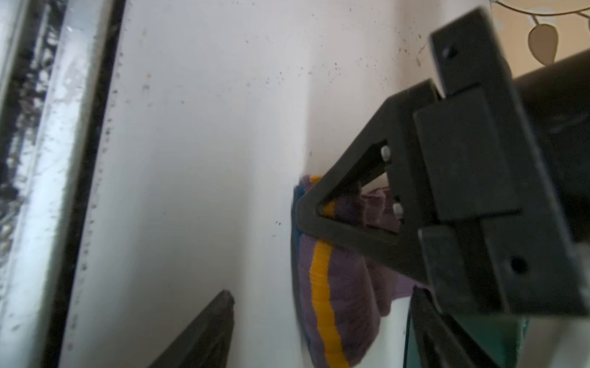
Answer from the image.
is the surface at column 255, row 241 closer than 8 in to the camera yes
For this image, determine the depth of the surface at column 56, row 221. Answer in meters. It's roughly 0.091 m from the lens.
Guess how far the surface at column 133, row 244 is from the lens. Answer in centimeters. The depth is 10.4 cm.
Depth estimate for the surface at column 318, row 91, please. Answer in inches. I'd estimate 6.5 in.
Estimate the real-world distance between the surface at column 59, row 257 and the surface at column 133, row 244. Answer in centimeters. 1.9 cm
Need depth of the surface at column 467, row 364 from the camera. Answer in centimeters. It's roughly 6.5 cm from the lens.
